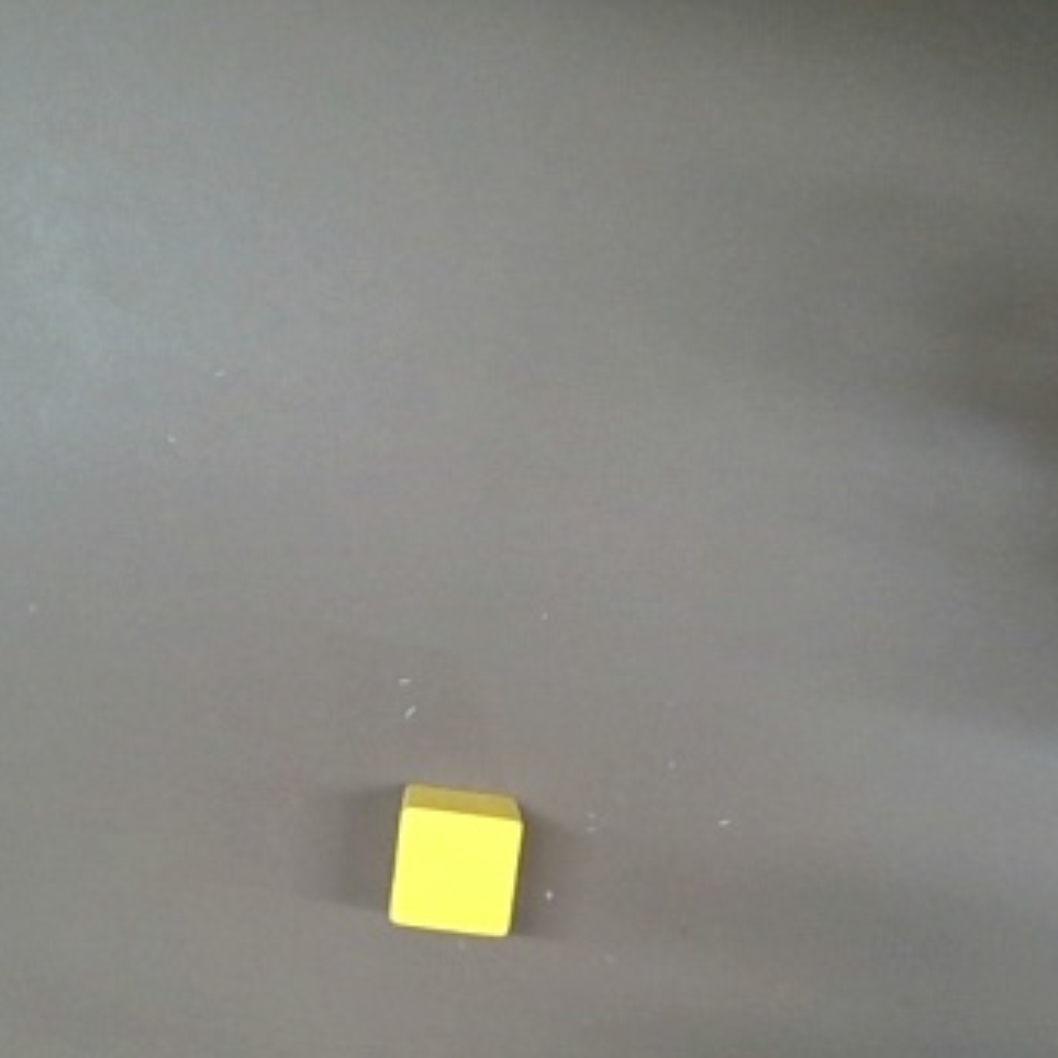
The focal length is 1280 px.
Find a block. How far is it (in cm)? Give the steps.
Position in the image: (459, 858)
Edge pixels: (392, 854), (520, 868)
Apparent size = sqrt((520 - 392)**2 + (868 - 854)**2) = 129 px
True size ~ 5.3 cm
Depth = focal length * true size / apparent size = 1280 * 5.3 / 129 = 52.6 cm
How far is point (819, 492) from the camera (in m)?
0.55
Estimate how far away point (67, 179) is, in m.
0.54
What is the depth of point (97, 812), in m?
0.57
